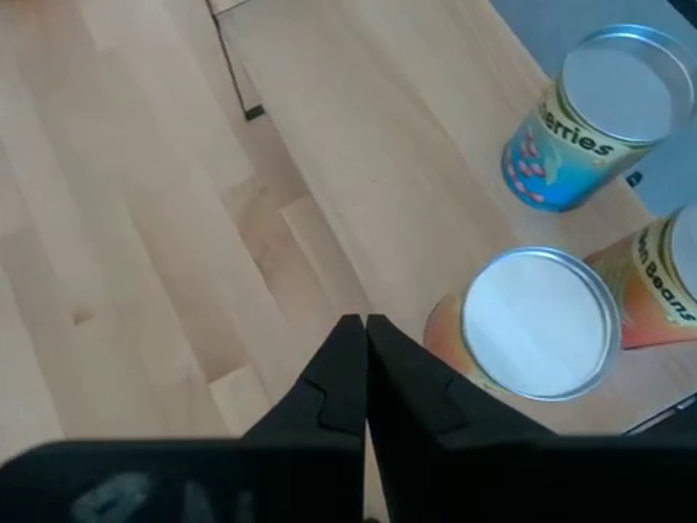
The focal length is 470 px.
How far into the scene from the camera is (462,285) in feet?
1.03

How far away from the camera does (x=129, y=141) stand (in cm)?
50.0

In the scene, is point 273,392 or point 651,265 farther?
point 273,392

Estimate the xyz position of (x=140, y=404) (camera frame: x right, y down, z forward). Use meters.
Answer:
(-0.197, 0.135, 0.428)

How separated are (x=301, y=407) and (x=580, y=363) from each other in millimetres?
173

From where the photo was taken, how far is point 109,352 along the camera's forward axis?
17.31 inches

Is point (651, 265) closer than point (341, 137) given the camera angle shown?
Yes

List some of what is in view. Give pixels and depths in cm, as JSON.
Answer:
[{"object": "orange can", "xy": [539, 321], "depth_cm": 20.7}]

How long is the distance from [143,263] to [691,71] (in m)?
0.45

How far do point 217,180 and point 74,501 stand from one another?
482mm

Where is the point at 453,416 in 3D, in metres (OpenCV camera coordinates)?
(0.014, 0.020, 0.062)

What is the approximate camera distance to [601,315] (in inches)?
8.14

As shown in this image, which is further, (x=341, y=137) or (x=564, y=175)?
(x=341, y=137)

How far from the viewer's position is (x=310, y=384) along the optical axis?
0.07 m

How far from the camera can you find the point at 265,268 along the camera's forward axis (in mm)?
465

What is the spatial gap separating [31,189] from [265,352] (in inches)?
12.43

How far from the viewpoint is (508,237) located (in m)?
0.32

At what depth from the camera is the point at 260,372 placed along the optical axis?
0.44 metres
